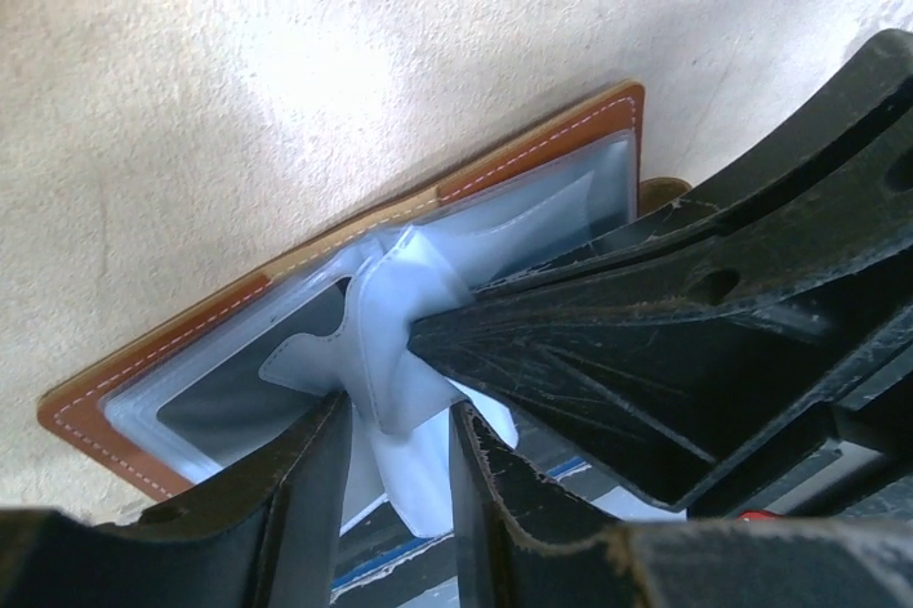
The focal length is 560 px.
left or right from the gripper to the wallet:
Left.
range to the brown card holder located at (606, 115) from gripper tips:
93 mm.
remaining fingertip advance to the wallet:
7 mm.
